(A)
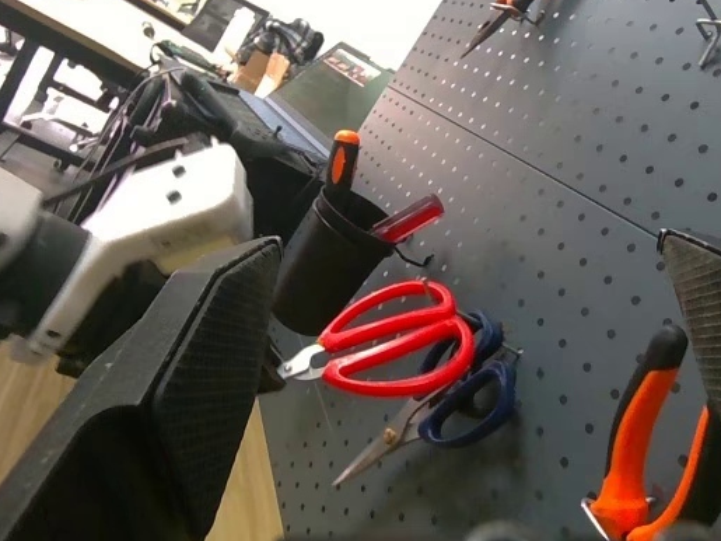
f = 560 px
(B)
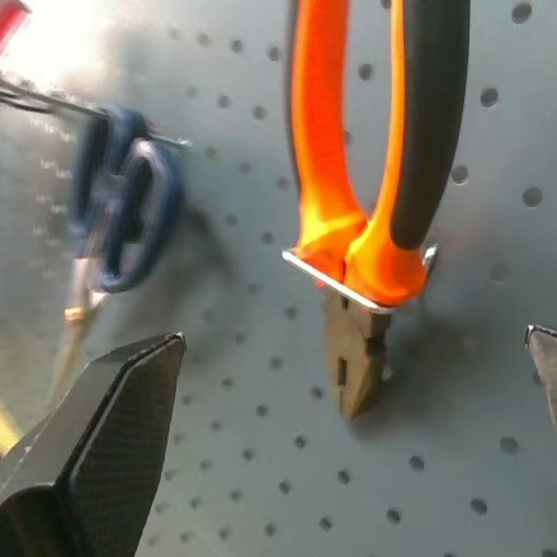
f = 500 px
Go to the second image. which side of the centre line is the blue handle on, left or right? Left.
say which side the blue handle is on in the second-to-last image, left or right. Right.
